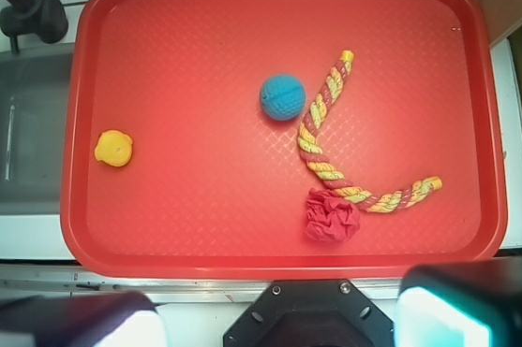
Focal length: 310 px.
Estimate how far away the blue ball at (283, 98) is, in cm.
25.7
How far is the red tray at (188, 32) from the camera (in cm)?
28.6
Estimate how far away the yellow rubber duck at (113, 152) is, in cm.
28.3
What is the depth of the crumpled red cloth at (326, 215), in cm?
25.3
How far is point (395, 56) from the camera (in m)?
0.300
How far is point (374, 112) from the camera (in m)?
0.295
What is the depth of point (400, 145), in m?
0.293
